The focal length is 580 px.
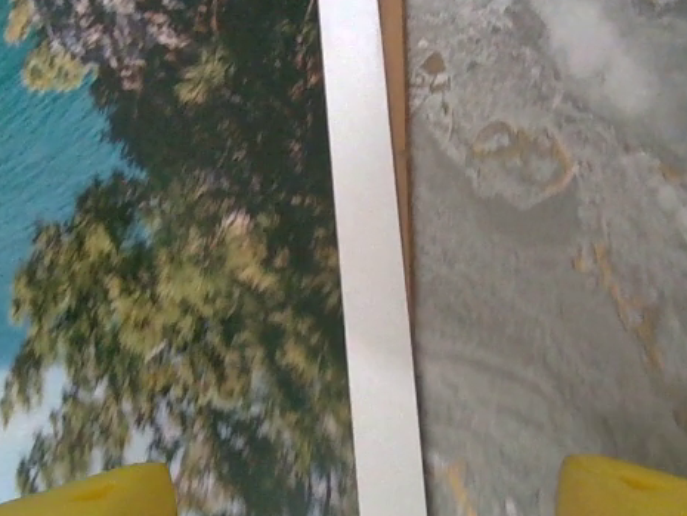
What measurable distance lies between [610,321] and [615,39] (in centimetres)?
5.4

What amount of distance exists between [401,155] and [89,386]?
12.7 cm

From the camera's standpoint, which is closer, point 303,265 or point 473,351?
point 473,351

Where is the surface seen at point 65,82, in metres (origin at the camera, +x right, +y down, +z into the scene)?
(-0.097, -0.061, 0.203)

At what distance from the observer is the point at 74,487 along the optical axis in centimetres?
8.3

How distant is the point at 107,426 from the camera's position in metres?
0.18

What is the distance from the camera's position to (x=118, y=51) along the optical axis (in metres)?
0.19

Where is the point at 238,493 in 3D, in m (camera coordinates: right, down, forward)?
(-0.027, 0.061, 0.150)

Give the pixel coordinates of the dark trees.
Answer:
(180, 238)

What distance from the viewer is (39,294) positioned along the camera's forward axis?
204 mm

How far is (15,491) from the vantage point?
0.672 feet

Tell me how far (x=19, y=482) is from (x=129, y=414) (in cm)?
6.5

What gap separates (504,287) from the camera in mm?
117

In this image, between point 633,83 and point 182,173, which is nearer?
point 633,83

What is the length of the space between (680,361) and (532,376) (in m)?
0.03

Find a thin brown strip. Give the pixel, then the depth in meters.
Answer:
(387, 2), 0.136 meters

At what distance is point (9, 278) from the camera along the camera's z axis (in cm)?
21.5

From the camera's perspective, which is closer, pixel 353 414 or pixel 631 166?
pixel 631 166

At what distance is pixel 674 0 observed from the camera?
104 millimetres
